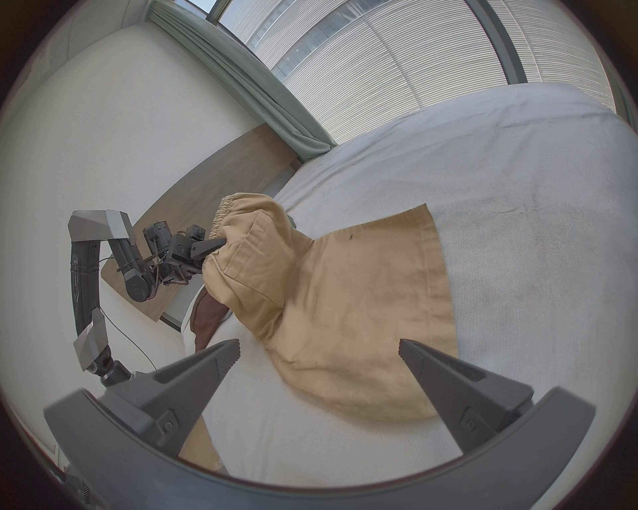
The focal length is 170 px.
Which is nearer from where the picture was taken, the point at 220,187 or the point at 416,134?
the point at 416,134

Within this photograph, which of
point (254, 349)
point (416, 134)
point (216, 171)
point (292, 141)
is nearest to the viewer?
point (254, 349)

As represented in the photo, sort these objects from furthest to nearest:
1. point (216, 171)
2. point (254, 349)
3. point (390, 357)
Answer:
point (216, 171)
point (254, 349)
point (390, 357)

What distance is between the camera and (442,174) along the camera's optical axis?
0.839 ft

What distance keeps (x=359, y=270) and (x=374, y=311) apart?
72 millimetres

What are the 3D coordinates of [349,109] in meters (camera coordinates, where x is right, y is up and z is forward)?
(0.214, 0.987, 0.933)

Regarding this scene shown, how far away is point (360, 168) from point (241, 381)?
2.020 ft

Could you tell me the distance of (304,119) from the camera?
101.7 centimetres

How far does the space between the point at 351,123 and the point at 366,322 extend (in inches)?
51.51

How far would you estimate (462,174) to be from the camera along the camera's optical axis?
0.22 meters

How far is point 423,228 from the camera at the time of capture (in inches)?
7.97

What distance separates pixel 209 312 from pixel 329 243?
39.6 centimetres

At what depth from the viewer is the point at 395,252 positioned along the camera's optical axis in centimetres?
22.0

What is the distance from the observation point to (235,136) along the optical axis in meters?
1.00

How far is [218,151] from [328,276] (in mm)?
1144

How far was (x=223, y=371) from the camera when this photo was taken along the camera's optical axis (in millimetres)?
71

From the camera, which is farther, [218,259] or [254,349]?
[254,349]

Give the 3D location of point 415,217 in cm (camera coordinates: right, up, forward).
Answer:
(13.4, 5.3, 21.4)

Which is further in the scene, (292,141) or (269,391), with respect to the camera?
(292,141)

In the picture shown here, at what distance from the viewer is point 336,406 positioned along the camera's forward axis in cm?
13.4

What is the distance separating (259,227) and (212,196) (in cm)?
86.8

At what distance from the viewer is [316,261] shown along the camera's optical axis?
32.1 cm

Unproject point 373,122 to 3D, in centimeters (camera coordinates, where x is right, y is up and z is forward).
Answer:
(37.8, 89.8, 95.3)
